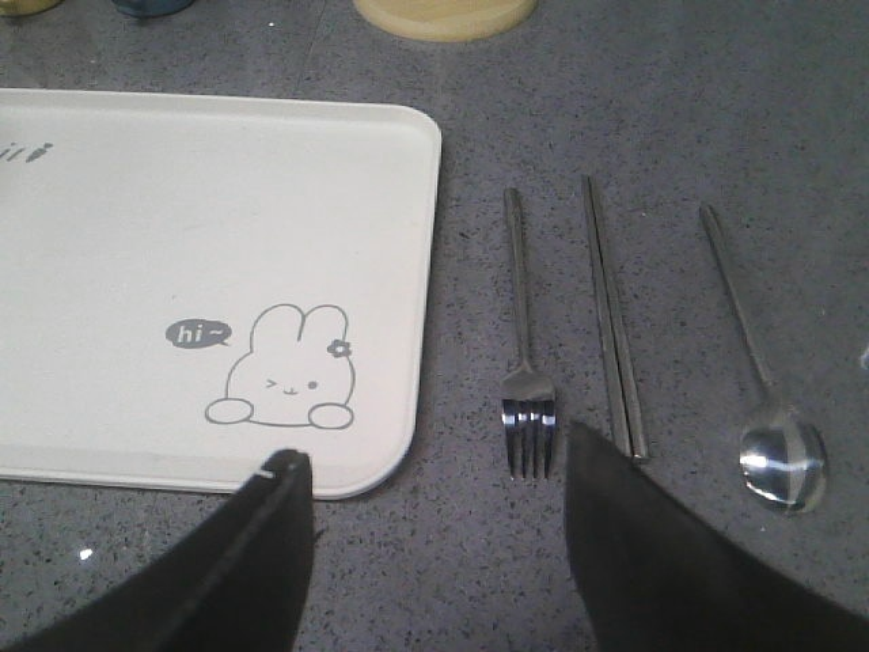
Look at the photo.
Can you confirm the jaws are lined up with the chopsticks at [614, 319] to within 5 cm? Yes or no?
no
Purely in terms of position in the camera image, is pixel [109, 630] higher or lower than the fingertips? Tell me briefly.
In the camera image, pixel [109, 630] appears lower than the fingertips.
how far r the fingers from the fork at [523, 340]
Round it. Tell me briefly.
approx 21 cm
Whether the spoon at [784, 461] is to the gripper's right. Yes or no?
yes
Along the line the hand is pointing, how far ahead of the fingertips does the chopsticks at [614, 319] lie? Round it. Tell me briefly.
22 cm along the approach axis.
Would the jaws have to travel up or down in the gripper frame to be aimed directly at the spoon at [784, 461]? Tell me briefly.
Move the gripper down.
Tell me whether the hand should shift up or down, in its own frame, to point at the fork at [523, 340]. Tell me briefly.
Move down.
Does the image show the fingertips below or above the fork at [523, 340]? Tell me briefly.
The fingertips appear below the fork at [523, 340] in the image.
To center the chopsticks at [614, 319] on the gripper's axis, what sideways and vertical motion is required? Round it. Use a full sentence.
The gripper should go 9 cm to the right and 5 cm down.
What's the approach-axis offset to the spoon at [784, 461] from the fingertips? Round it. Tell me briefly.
15 cm ahead.
